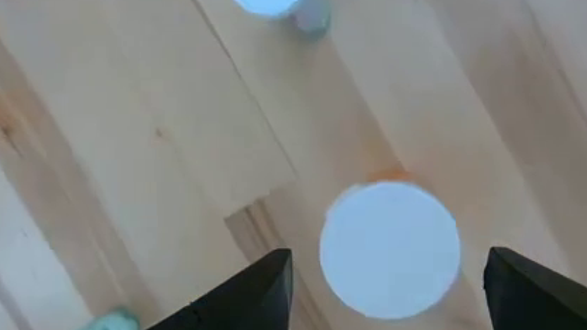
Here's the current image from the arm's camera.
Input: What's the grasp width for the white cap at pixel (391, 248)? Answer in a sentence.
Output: The real-world width of the white cap at pixel (391, 248) is close to 4.3 cm.
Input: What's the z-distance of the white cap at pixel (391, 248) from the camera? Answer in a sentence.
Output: Relative to the camera, the white cap at pixel (391, 248) sits at a depth of 14.3 cm.
